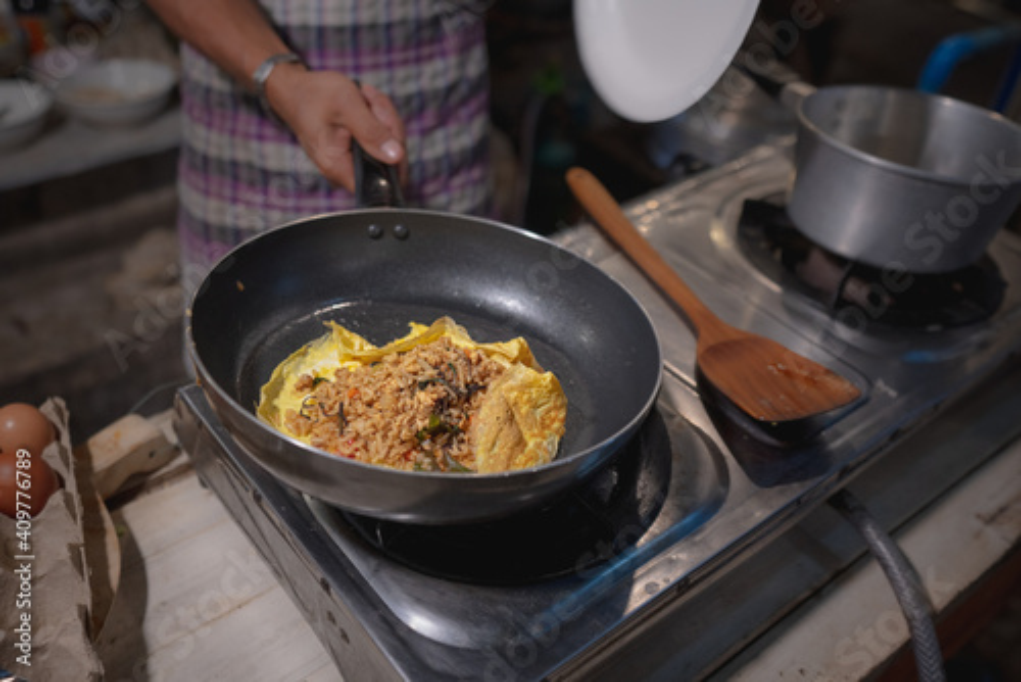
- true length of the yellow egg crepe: 17.7cm
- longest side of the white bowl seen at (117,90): 16.2cm
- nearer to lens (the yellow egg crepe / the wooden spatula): the yellow egg crepe
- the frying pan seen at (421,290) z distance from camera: 71.5cm
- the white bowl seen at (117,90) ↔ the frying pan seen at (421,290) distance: 92.3cm
